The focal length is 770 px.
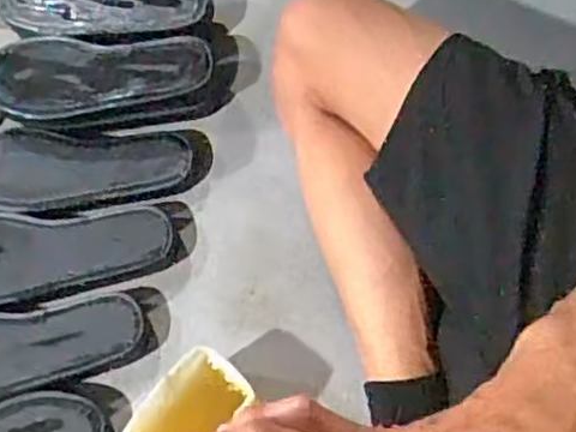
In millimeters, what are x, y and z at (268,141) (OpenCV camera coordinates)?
(-20, -77, 772)

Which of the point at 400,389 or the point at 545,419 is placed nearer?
the point at 545,419

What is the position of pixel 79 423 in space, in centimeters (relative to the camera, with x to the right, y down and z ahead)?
(-17.4, 17.0, 66.5)

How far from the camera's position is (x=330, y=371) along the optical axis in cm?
67.2

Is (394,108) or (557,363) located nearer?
(557,363)

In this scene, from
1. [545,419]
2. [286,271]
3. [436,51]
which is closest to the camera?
[545,419]

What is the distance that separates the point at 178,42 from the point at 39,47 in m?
0.152

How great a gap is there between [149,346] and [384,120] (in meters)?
0.294

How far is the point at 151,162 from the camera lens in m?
0.753

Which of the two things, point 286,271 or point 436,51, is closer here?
point 436,51

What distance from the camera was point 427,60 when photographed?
57.7cm

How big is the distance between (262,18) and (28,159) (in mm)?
279

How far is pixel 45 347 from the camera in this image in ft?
2.267

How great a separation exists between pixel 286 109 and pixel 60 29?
11.99 inches

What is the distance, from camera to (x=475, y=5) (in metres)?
0.736

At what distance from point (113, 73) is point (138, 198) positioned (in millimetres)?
133

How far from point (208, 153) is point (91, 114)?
12.4cm

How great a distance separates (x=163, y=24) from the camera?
0.776 metres

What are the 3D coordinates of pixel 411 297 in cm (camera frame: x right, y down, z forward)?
(8.9, 5.7, 58.4)

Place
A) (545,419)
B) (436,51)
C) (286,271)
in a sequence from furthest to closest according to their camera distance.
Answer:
(286,271), (436,51), (545,419)

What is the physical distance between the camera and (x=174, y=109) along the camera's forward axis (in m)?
0.764

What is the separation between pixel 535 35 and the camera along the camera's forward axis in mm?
746

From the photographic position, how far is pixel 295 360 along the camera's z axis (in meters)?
0.681
